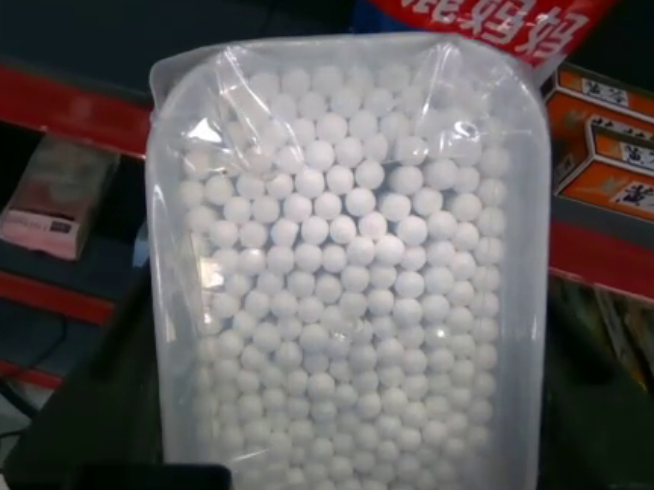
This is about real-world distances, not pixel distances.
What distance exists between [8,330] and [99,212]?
19.12 inches

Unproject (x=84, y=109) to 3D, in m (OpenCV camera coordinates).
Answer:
(-0.175, -0.097, 0.345)

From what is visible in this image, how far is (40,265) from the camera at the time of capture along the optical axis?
0.694m

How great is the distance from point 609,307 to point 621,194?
21.97 inches

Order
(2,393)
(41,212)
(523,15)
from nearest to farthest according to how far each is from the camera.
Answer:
1. (523,15)
2. (41,212)
3. (2,393)

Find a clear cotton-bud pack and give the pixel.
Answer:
(348, 251)

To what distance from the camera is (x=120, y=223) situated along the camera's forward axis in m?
0.750

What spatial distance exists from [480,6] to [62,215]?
63.2 cm

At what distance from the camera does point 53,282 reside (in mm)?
690

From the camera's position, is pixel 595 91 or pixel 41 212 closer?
pixel 595 91

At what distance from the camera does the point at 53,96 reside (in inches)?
13.45

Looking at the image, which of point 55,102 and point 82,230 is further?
point 82,230

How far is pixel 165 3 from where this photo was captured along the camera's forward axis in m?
0.401

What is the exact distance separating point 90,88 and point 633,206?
1.314 ft

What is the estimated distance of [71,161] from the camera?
754 mm

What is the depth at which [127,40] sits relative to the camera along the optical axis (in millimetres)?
369

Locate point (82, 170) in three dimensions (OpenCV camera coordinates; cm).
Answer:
(-38.5, -11.7, 75.4)

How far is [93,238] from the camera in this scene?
2.392ft
